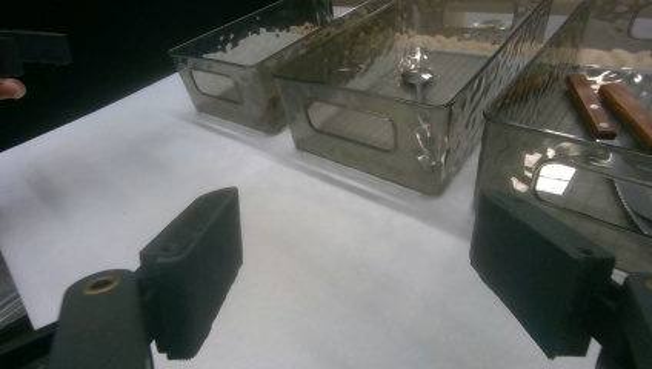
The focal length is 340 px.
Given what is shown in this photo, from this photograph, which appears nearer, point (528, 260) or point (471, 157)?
point (528, 260)

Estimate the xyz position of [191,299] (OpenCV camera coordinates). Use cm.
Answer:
(-2.6, 2.3, 6.6)

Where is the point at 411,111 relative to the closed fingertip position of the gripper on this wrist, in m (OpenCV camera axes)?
(0.045, -0.052, 0.096)

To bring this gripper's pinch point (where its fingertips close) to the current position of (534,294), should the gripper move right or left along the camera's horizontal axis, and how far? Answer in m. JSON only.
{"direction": "right", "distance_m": 0.037}

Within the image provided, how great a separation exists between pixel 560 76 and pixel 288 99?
0.253m

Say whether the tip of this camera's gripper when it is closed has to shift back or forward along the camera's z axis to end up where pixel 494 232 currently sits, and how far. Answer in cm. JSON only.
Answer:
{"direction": "back", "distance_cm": 2.7}

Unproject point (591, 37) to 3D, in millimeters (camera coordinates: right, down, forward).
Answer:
(269, -149, 336)

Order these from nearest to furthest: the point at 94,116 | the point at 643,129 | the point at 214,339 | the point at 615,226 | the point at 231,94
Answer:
1. the point at 615,226
2. the point at 214,339
3. the point at 643,129
4. the point at 231,94
5. the point at 94,116

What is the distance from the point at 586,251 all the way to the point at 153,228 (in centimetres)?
28.9

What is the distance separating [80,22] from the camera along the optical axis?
19.26 inches

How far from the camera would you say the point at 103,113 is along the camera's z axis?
474 millimetres

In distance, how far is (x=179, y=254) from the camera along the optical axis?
63mm

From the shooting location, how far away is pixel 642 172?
144 mm

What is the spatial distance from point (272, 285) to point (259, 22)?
0.391 m

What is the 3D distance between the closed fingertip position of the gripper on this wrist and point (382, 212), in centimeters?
13.9

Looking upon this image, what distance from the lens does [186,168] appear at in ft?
1.098

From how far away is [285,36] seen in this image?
51.0 cm

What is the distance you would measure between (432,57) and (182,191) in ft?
1.110

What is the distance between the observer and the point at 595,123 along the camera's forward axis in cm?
26.1

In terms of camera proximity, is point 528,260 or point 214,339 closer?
point 528,260

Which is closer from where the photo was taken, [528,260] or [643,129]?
[528,260]

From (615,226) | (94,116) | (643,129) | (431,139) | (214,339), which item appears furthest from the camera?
(94,116)

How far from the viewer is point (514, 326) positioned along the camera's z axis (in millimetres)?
173

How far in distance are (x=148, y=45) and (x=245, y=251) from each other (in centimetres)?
48.6

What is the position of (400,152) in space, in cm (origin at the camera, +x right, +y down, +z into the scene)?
(5.3, -2.2, 23.8)

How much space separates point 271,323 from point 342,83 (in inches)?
9.95

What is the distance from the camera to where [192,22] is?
23.58 inches
